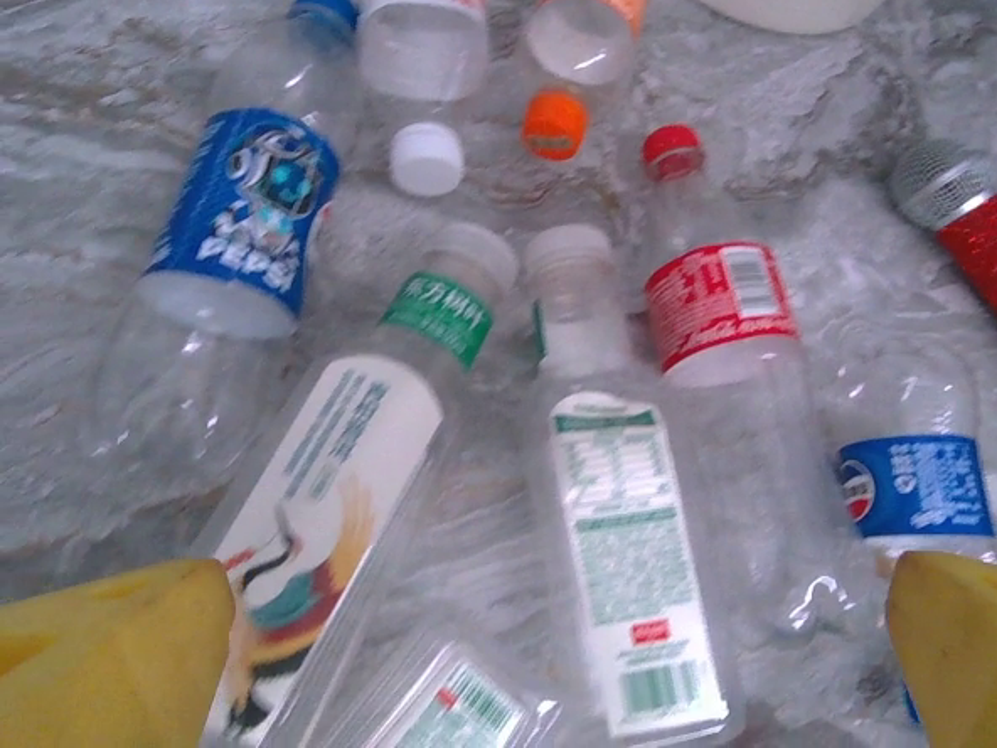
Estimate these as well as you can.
**Question:** Is the red microphone's center x pixel coordinate greater than the blue-labelled bottle at (x=186, y=378)'s?
**Answer:** Yes.

**Question:** On a slide of this picture viewed from its printed side, which way from the red microphone is the blue-labelled bottle at (x=186, y=378), right or left?
**Answer:** Left.

**Question:** In a depth map where nearer surfaces are rendered brighter, which of the blue-labelled bottle at (x=186, y=378) or the red microphone would appear darker?
**Answer:** The red microphone.

**Question:** Were the photo printed and hung upside down on a wall, which of the red microphone or the blue-labelled bottle at (x=186, y=378) would be seen nearer the ceiling?
**Answer:** The blue-labelled bottle.

